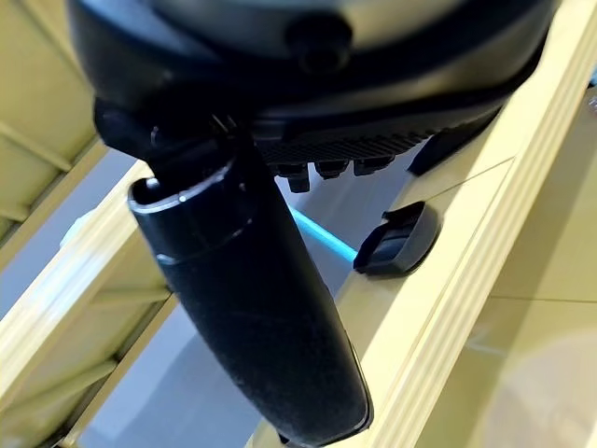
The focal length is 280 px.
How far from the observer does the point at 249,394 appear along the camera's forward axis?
0.08 metres

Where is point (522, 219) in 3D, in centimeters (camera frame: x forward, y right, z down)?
(37.8, 30.2, -1.7)

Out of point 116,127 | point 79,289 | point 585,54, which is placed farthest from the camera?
point 585,54

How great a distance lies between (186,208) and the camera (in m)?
0.06

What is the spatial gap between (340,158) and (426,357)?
1.099ft

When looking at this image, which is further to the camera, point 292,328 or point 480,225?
point 480,225

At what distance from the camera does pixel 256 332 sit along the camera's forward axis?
0.07 meters

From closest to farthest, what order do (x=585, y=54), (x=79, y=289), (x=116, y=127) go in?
(x=116, y=127) → (x=79, y=289) → (x=585, y=54)

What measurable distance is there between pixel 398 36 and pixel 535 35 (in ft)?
0.09

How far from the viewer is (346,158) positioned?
0.257 feet

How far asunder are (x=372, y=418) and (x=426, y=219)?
1.362 ft

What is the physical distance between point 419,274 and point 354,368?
39.2 cm

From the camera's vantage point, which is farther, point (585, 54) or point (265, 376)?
point (585, 54)

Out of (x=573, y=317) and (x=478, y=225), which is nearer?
(x=478, y=225)

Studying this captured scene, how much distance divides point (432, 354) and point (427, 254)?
6.56 inches

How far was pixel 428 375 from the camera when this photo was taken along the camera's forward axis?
1.076 ft

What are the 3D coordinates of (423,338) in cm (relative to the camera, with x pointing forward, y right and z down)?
(33.9, 15.2, 12.7)

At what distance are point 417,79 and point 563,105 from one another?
551 mm

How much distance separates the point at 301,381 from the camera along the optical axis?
7.4 centimetres

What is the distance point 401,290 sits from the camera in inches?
17.88

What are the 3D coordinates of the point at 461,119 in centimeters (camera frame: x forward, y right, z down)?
(6.3, 3.6, -2.5)

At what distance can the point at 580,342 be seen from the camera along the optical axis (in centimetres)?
55.0

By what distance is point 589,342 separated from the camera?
1.758 feet
